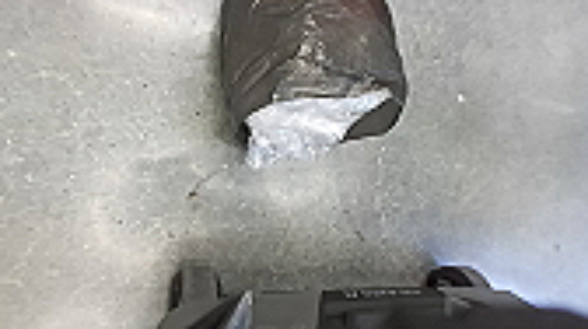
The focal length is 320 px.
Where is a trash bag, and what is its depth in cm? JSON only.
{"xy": [316, 82], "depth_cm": 40.2}
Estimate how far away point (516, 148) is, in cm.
91.6
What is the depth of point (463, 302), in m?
0.522
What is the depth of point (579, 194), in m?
1.025
